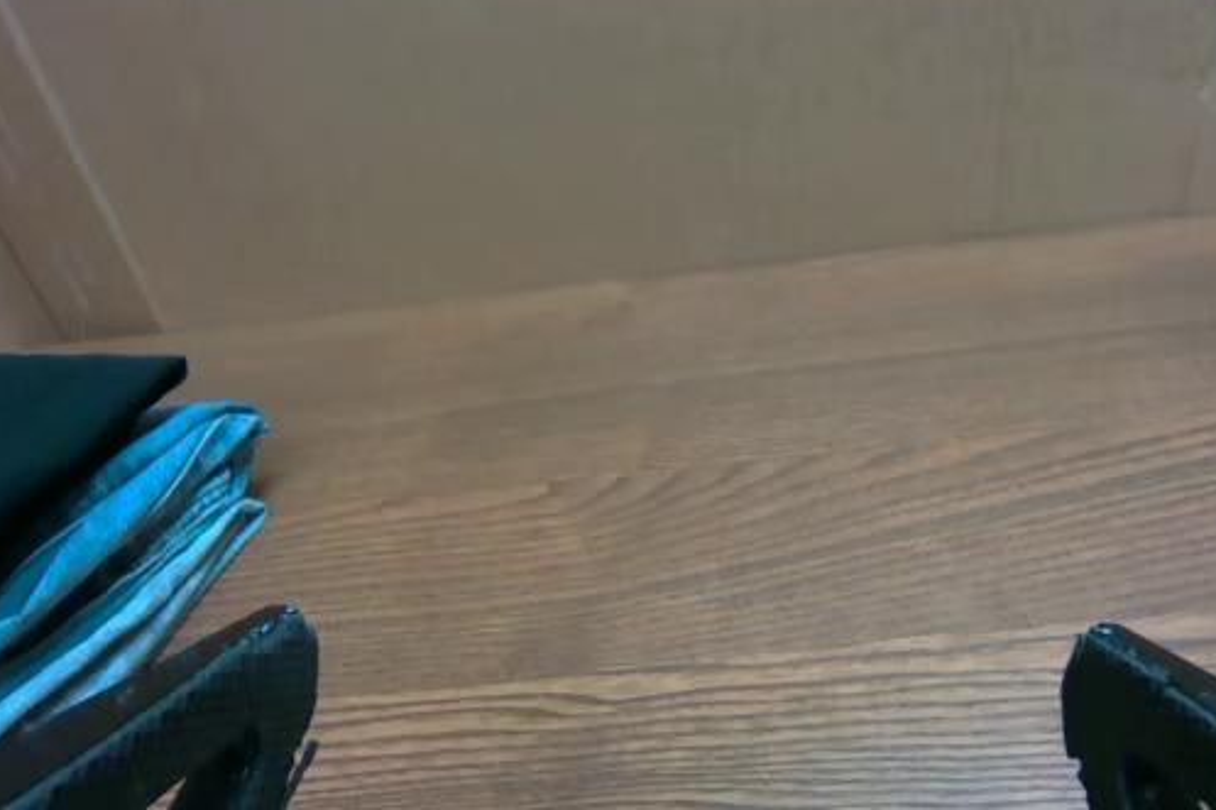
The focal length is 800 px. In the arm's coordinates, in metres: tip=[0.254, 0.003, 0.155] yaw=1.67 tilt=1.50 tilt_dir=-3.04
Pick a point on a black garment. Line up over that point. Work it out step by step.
Black garment: at (23, 417)
Going straight down, the gripper lands: below the picture
Offset right in the picture ~ -0.285 m
Offset up in the picture ~ 0.206 m
Picture right, in the arm's axes = (cos(yaw), sin(yaw)) = (cos(1.67), sin(1.67)) = (-0.099, 0.995)
Picture up, in the arm's axes = (-sin(yaw), cos(yaw)) = (-0.995, -0.099)
Move = offset right * picture right + offset up * picture up = -0.285 * (-0.099, 0.995) + 0.206 * (-0.995, -0.099) = (-0.177, -0.304) m
Goal = tip + move = (0.254, 0.003) + (-0.177, -0.304) = (0.077, -0.301) m
Length of the move = sqrt((-0.177)**2 + (-0.304)**2) = 0.352 m
Already lined up (within 0.02 m)? 0.352 >= 0.02, so no
